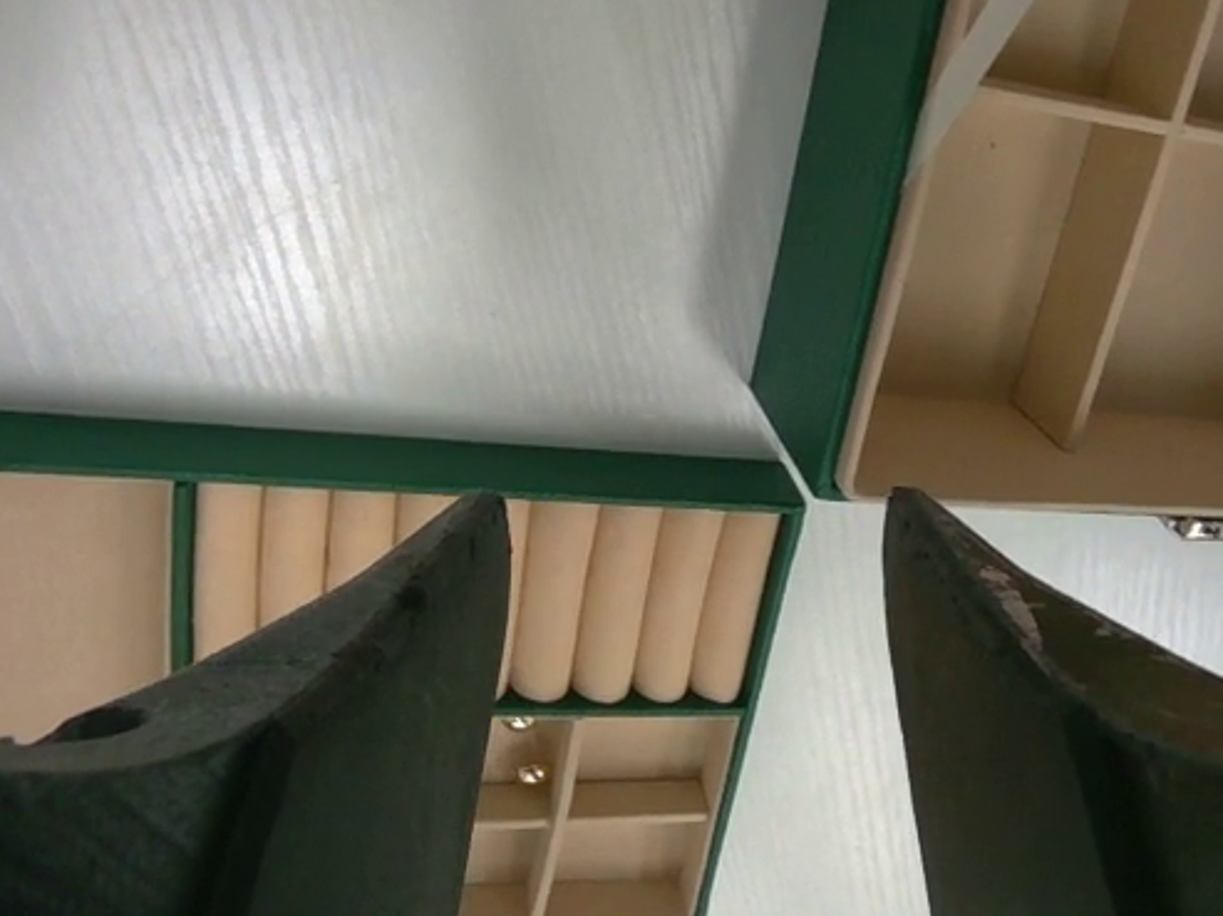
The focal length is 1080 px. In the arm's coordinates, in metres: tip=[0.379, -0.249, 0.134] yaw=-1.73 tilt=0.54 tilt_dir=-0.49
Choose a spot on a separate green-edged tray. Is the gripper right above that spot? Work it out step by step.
Separate green-edged tray: pixel (308, 455)
Spot straight below the gripper: (598, 272)
Gap right in the image ≈ -0.072 m
Gap up in the image ≈ -0.038 m
Image right, in the arm's axes = (cos(yaw), sin(yaw)) = (cos(-1.73), sin(-1.73)) = (-0.159, -0.987)
Image up, in the arm's axes = (-sin(yaw), cos(yaw)) = (0.987, -0.159)
Move = gap right × image right + gap up × image up = -0.072 × (-0.159, -0.987) + (-0.038) × (0.987, -0.159) = (-0.026, 0.077) m
Goal = tip + move = (0.379, -0.249) + (-0.026, 0.077) = (0.353, -0.172) m
Length of the move = √((-0.026)² + 0.077²) = 0.081 m
Lined up (within 0.02 m)? 0.081 ≥ 0.02, so no
